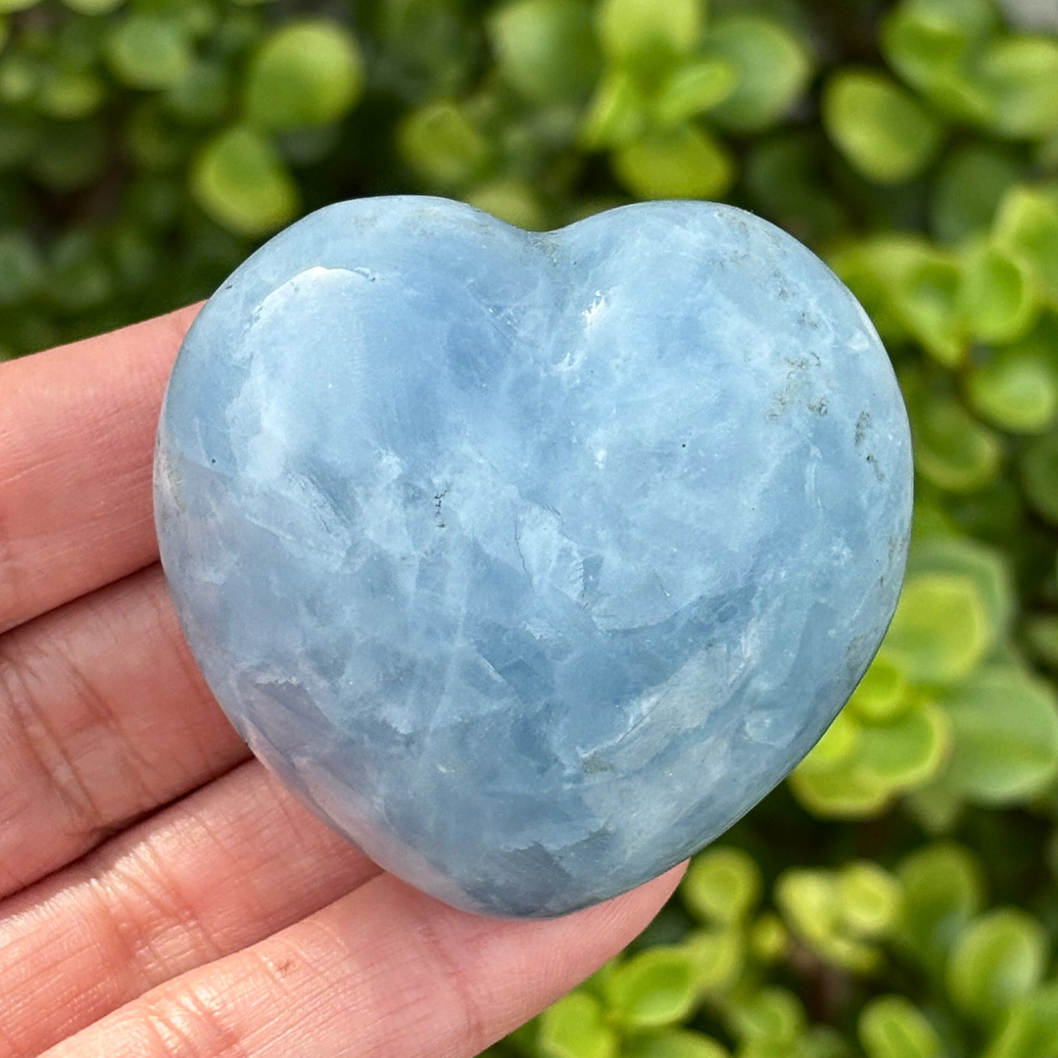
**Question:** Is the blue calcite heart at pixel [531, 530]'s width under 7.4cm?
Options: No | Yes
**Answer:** Yes

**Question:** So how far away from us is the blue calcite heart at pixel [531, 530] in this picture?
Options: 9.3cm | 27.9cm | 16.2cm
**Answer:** 16.2cm

